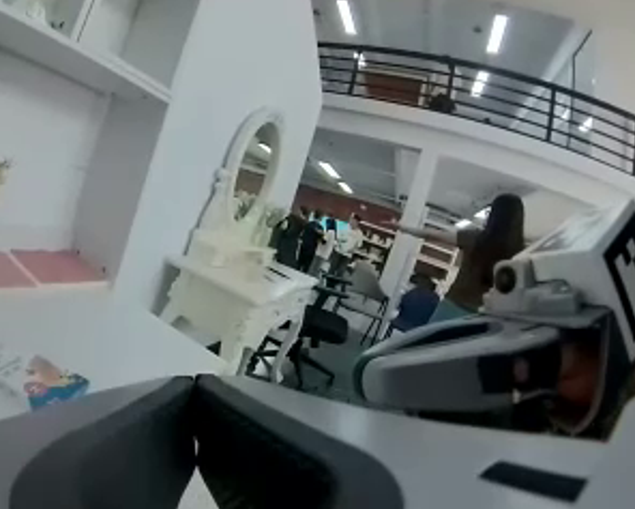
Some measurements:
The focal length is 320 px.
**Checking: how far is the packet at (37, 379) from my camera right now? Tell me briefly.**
Estimated at 308 mm.

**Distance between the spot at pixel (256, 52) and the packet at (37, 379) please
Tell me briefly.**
Close to 1592 mm.

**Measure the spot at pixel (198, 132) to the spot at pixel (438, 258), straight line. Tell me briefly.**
Approximately 4611 mm.

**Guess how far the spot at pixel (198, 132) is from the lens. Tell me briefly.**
Maybe 1183 mm.

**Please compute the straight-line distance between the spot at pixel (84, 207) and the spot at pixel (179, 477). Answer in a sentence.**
The distance is about 913 mm.

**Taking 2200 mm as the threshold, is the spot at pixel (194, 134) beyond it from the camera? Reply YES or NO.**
NO

